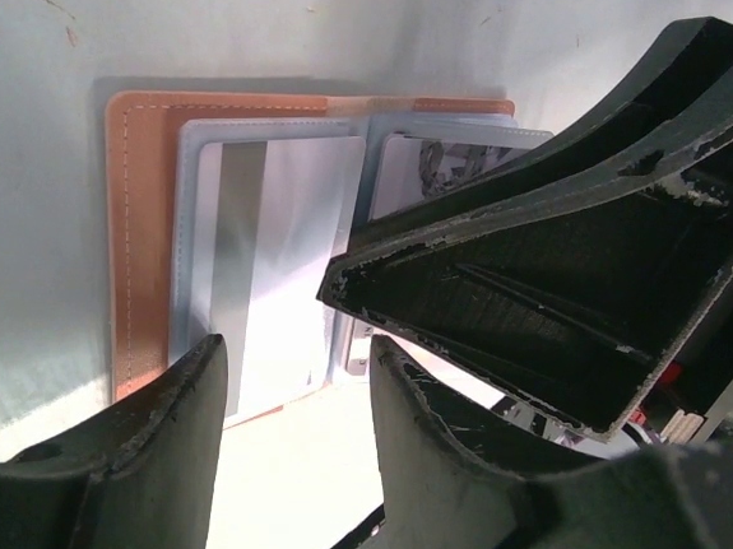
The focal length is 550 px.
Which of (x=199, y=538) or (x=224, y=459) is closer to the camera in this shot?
(x=199, y=538)

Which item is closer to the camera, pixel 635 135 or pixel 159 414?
pixel 159 414

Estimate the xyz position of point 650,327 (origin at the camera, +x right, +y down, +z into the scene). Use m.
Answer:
(0.067, 0.013, 0.138)

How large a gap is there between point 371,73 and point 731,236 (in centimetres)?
9.8

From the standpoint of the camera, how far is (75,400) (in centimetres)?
13.1

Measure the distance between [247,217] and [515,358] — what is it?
3.16 inches

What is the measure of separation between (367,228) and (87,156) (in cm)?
8.3

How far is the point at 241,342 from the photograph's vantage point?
158 millimetres

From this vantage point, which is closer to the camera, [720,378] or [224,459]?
[720,378]

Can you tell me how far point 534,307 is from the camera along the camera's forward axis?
5.71 inches

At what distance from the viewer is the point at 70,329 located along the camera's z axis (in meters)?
0.123

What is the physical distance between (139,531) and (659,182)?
0.120 m

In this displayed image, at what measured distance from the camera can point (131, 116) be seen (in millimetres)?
114

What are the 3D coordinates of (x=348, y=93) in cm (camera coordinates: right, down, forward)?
(-0.6, -5.2, 15.8)

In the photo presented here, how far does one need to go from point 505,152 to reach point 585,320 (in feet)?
0.244

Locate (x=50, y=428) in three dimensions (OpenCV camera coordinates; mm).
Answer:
(-80, 39, 129)

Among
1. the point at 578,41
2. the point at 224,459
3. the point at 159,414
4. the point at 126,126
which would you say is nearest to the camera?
the point at 159,414

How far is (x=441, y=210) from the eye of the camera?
6.32 inches

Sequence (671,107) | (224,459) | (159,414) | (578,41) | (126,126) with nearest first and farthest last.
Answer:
1. (159,414)
2. (126,126)
3. (671,107)
4. (224,459)
5. (578,41)

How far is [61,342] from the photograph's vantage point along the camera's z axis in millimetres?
122

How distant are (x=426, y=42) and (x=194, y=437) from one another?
137 millimetres

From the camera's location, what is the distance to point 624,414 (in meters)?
0.140

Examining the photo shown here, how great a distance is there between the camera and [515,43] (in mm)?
209
